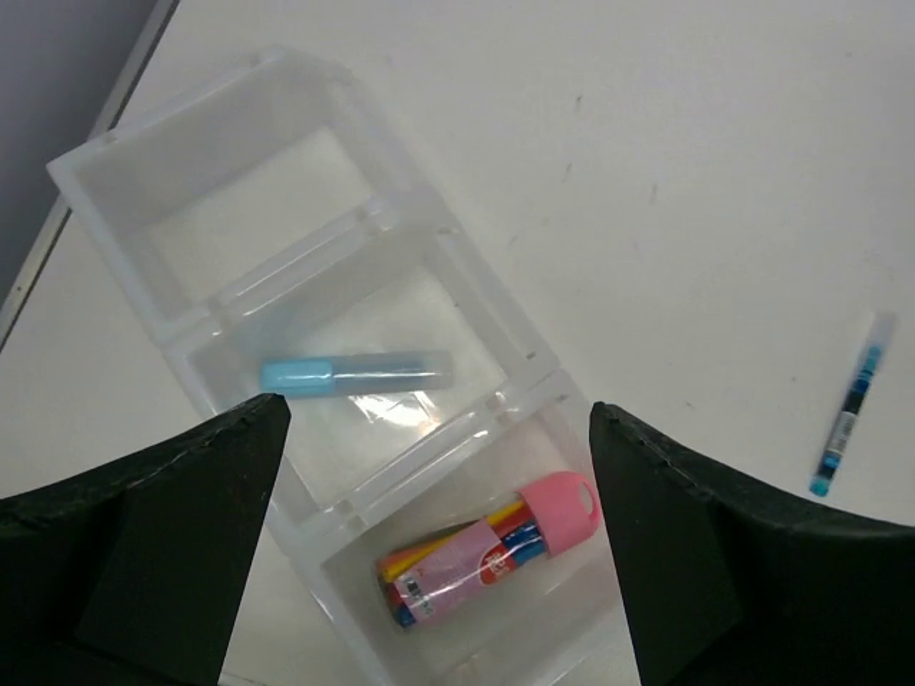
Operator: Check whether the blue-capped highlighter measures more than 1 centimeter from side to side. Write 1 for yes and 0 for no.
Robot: 1
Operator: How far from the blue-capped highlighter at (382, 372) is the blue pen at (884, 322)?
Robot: 35.3 centimeters
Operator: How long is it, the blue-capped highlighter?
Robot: 11.8 centimeters
